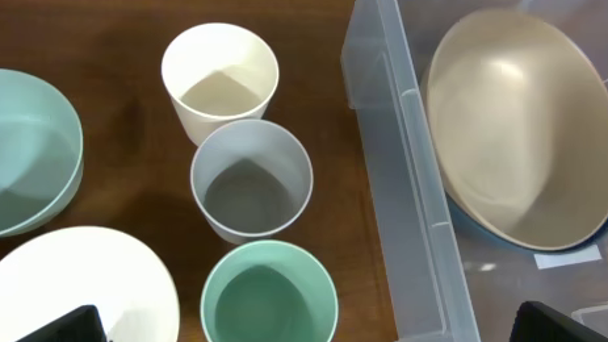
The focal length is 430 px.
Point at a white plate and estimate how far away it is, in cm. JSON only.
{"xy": [83, 266], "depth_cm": 28.6}
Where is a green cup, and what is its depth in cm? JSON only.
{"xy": [269, 304], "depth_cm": 31.7}
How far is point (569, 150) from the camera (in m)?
0.393
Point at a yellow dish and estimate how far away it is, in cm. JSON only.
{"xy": [520, 111], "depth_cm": 41.0}
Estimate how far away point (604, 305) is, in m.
0.384
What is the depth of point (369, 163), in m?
0.371
